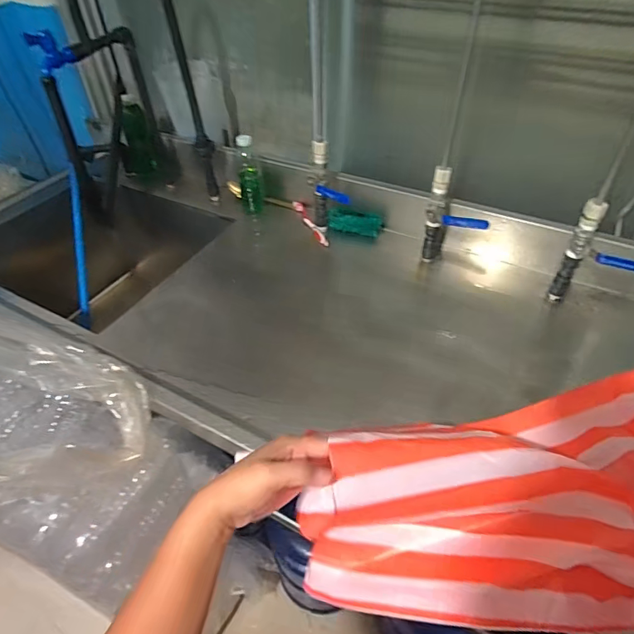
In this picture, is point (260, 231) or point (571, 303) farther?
point (260, 231)

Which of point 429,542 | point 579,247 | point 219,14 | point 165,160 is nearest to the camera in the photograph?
point 429,542

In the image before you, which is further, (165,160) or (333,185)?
(165,160)

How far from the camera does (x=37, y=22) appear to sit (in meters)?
1.190

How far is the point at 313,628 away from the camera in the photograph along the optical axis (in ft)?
4.170

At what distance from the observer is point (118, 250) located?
1.444 metres

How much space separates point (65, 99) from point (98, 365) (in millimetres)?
1004

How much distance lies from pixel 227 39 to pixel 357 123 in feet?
1.301

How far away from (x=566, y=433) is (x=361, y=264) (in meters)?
0.613

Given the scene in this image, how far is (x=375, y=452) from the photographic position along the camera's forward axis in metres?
0.402

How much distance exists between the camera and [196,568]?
35.3 centimetres

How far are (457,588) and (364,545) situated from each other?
100 mm

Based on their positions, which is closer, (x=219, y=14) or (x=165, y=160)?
(x=219, y=14)

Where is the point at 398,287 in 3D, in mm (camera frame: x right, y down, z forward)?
(189, -68, 1020)

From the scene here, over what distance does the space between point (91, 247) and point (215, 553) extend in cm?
122.0

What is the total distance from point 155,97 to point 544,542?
53.55 inches

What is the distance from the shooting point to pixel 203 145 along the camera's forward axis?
3.374 feet

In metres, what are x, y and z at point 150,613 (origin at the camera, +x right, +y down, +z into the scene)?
(-0.126, 0.225, 0.334)

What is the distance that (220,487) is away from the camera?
1.185 feet

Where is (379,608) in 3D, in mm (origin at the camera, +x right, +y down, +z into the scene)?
(60, 278, 420)

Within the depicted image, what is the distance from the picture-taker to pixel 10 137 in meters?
1.248

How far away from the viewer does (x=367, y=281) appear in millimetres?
1040

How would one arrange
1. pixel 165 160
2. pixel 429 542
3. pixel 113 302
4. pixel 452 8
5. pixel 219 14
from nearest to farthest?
pixel 429 542
pixel 452 8
pixel 219 14
pixel 165 160
pixel 113 302
